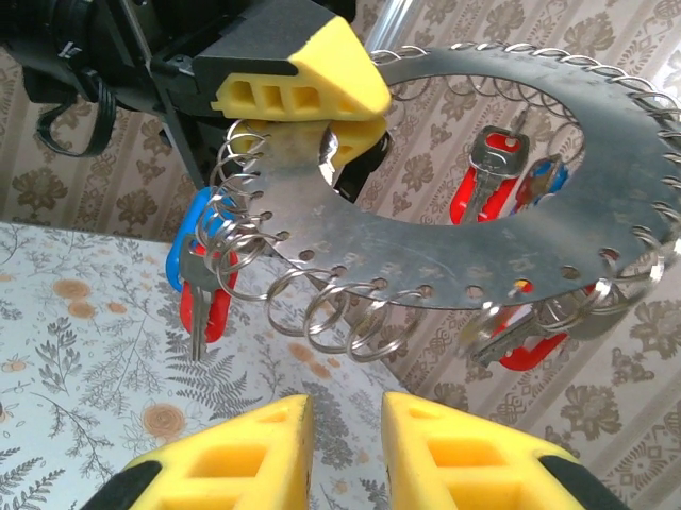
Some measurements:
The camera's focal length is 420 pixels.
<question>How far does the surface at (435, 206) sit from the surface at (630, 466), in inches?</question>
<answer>approx. 17.3 in</answer>
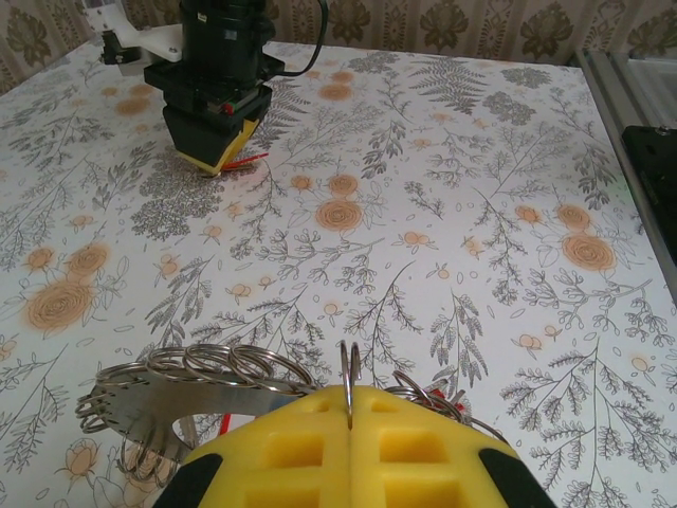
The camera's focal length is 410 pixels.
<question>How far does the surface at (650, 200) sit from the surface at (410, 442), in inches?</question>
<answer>approx. 15.8 in</answer>
